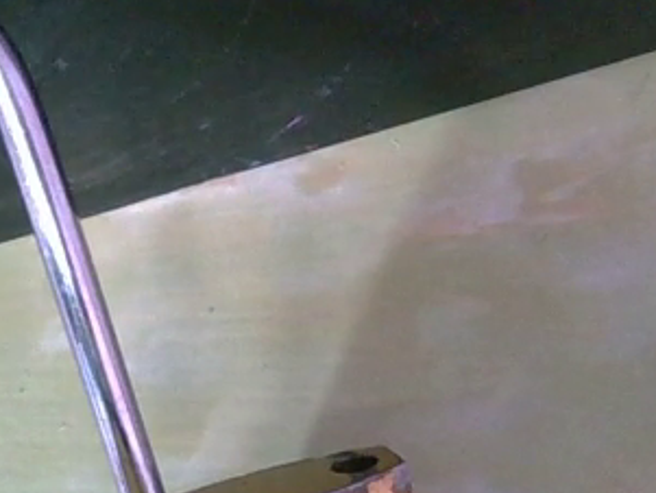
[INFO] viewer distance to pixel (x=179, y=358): 11.1 centimeters
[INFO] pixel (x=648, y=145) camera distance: 11.0 centimeters
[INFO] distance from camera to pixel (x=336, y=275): 11.1 centimeters
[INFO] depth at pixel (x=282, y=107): 10.8 centimeters
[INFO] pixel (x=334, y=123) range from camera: 11.3 centimeters
